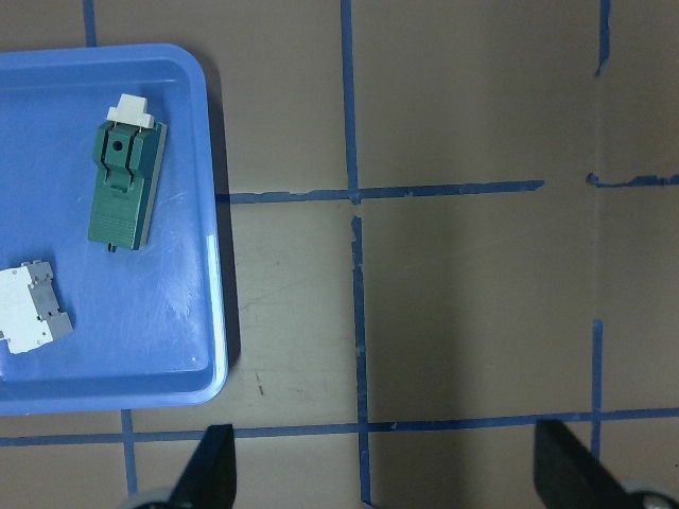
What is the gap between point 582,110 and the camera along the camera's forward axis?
1.548 ft

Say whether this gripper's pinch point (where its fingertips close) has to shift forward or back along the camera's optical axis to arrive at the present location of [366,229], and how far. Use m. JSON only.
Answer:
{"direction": "forward", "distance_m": 0.321}

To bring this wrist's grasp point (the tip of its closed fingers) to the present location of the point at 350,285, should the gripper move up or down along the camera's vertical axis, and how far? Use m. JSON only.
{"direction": "up", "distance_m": 0.028}

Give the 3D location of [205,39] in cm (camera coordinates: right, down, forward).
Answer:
(-12.8, -20.3, 46.0)

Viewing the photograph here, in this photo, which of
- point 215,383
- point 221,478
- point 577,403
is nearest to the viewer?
point 221,478

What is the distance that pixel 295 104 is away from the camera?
1.533 ft

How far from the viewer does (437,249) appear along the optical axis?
0.484 meters

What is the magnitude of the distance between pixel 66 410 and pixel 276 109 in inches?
13.89

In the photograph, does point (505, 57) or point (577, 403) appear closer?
point (505, 57)

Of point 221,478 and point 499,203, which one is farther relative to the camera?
point 499,203

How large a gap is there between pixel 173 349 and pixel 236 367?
0.064 m

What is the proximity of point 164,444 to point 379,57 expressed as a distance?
0.438 m

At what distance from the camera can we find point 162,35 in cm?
45.9

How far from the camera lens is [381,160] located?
0.474 metres

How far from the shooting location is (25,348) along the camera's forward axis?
0.452m

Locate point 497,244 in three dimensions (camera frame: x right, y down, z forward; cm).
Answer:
(15.2, -1.2, 48.4)

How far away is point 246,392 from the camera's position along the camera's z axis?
1.630ft

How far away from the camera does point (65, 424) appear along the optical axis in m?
0.498

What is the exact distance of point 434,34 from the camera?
18.20 inches

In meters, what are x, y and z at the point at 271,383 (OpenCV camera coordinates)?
(-0.072, 0.128, 0.496)

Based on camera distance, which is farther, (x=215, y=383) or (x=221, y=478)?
(x=215, y=383)

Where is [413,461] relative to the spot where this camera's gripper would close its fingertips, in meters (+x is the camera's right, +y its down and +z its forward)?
(0.061, 0.154, 0.347)

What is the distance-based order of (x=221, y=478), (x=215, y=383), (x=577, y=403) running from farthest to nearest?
(x=577, y=403) → (x=215, y=383) → (x=221, y=478)

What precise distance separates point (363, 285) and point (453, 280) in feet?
0.294

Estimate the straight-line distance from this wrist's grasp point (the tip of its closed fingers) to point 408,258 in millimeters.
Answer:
334

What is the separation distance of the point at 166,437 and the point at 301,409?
141mm

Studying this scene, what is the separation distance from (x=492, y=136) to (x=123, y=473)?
50.2cm
